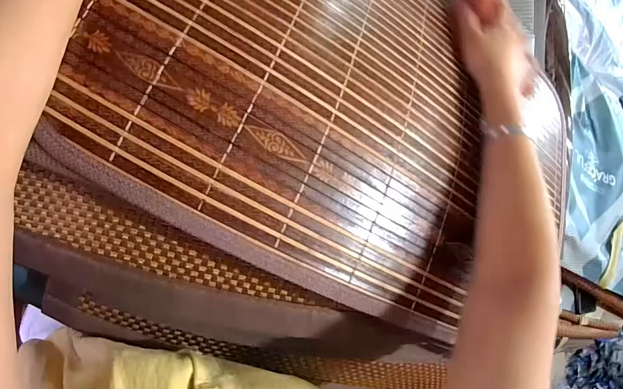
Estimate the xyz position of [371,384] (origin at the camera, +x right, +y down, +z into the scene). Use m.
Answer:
(0.069, 0.209, 0.412)

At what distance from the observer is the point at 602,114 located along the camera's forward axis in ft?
2.109

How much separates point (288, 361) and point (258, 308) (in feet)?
0.287

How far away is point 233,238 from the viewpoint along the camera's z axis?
0.274m

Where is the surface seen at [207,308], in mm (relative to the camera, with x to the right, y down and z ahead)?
(-81, 93, 312)

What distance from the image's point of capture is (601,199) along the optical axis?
612 millimetres

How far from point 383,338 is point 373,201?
0.135 m

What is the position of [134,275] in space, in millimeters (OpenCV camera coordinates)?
(-130, 63, 281)

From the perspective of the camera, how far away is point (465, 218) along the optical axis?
371 millimetres

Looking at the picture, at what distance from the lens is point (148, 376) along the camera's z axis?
0.245m

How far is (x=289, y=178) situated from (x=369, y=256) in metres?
0.093

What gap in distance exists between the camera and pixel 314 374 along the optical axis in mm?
380

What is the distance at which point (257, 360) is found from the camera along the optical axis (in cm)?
35.9

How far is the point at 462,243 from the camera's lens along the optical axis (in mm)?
369

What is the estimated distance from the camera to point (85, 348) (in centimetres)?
29.7
